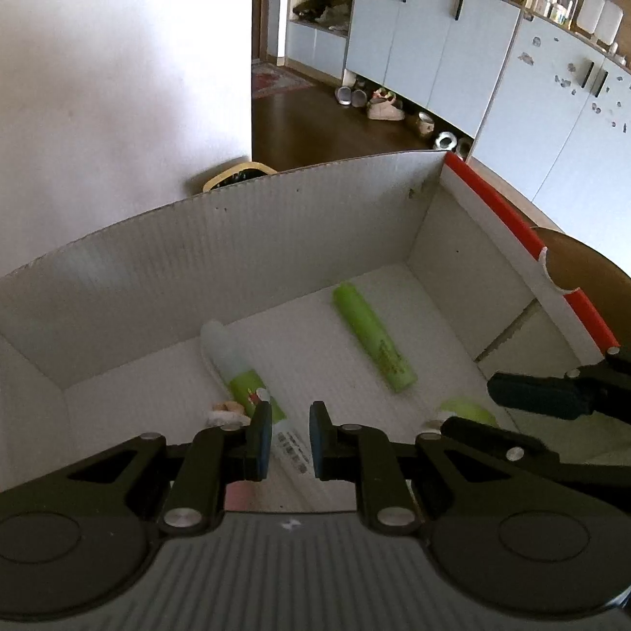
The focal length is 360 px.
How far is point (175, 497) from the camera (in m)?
0.067
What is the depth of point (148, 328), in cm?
20.5
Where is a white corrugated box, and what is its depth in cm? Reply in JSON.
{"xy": [81, 347], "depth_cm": 18.5}
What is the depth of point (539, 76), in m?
1.017
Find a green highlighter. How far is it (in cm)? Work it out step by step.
Position in the image: (357, 312)
Endpoints: (338, 285), (408, 386)
Size in pixels = √((408 - 338)² + (386 - 285)²) = 123 px
Actual size ≈ 8.3 cm
Depth = focal length · actual size / size in pixels = 360 · 8.3 / 123 = 24.3 cm
